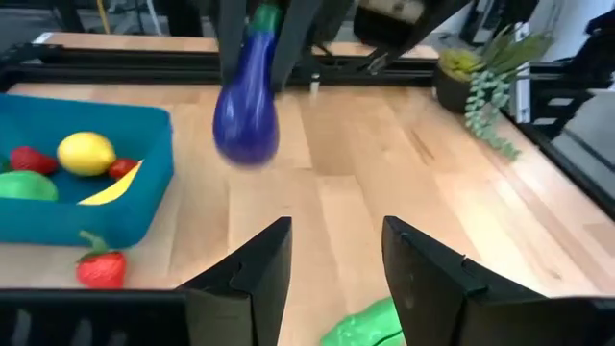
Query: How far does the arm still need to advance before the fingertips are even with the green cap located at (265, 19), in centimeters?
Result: Roughly 4.6cm ahead of the tips.
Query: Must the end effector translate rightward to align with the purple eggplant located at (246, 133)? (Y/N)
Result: N
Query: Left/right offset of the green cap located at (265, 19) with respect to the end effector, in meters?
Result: Looks like 0.029m to the left.
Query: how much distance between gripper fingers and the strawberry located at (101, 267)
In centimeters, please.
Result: I estimate 20.0cm.
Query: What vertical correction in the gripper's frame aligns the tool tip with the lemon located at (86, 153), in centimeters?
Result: For the arm to point straight at the lemon located at (86, 153), its up/down shift in the end effector's frame is 2.3cm down.
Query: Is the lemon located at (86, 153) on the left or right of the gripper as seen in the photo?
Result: Left, as far as I can tell.
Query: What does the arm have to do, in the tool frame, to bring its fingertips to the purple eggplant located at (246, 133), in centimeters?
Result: Go 3.6cm to the left, 2.9cm up and 2.7cm forward.
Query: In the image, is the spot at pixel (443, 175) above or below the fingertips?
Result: In the image, the spot at pixel (443, 175) is above the fingertips.
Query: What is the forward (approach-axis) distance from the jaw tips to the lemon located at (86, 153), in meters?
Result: Approx. 0.179m.
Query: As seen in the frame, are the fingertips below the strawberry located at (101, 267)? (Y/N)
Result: N.
